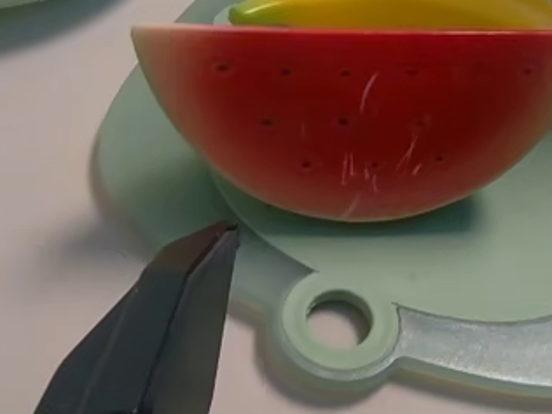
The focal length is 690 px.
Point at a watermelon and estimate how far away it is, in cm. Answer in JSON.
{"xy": [334, 123], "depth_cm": 19.8}
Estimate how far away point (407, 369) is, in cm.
20.3
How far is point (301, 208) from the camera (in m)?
0.213
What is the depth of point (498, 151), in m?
0.214
